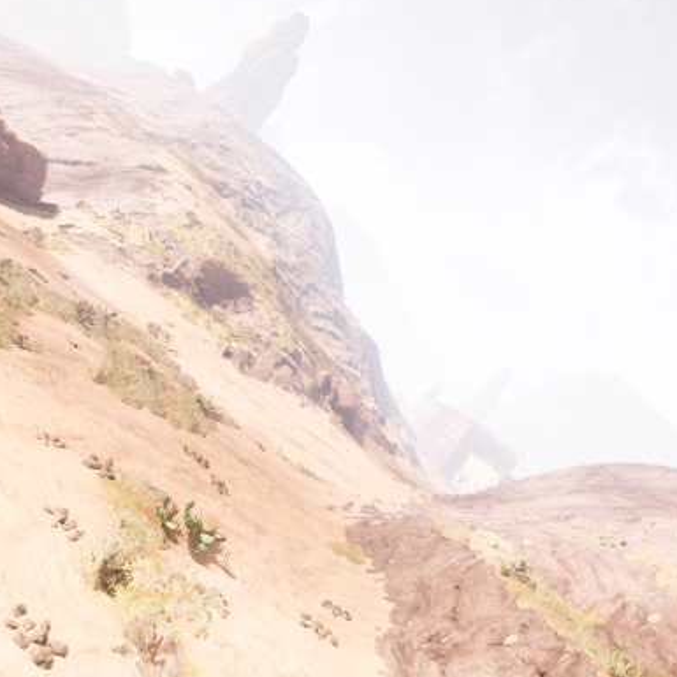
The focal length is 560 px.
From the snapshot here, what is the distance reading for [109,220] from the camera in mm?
32182

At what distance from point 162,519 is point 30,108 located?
5417 centimetres

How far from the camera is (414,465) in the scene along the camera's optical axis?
247 ft

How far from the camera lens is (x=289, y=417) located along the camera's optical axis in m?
33.3

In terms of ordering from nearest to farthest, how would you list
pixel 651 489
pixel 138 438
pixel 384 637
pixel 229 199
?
1. pixel 384 637
2. pixel 138 438
3. pixel 651 489
4. pixel 229 199

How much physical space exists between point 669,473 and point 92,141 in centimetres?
5078

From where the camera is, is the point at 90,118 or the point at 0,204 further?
the point at 90,118

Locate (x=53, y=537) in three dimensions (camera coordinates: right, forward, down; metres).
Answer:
(-3.51, 7.34, 2.37)

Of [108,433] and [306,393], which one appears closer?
[108,433]

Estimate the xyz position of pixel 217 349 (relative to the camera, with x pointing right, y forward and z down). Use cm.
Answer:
(-680, 3183, 37)

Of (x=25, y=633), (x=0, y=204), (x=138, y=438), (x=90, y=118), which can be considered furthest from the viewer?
(x=90, y=118)

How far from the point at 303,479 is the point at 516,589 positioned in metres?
8.89

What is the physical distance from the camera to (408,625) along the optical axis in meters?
12.1

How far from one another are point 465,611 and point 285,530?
14.2 feet

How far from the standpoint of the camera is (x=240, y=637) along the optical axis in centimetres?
852

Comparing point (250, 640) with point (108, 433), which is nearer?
point (250, 640)

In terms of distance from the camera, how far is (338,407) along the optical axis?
1833 inches

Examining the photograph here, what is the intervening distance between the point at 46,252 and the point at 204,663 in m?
21.7

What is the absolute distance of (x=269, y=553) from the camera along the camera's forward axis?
40.2 ft

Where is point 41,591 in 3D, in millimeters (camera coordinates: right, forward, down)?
(-3134, 6365, 2597)

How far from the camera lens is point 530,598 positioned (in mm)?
13030

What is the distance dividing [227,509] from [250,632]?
4.00 m

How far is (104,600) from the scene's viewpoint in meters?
7.04
